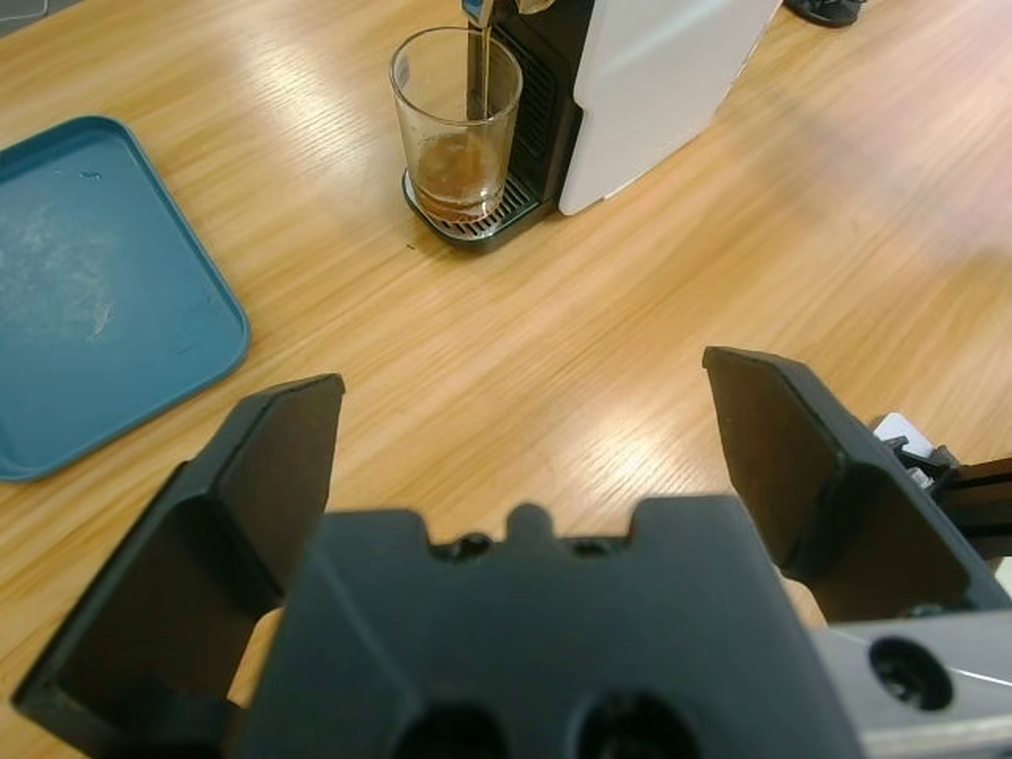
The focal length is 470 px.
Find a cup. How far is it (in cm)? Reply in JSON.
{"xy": [459, 86], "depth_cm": 30.4}
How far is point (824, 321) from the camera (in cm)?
37.6
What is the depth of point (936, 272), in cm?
40.6
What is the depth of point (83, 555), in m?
0.261
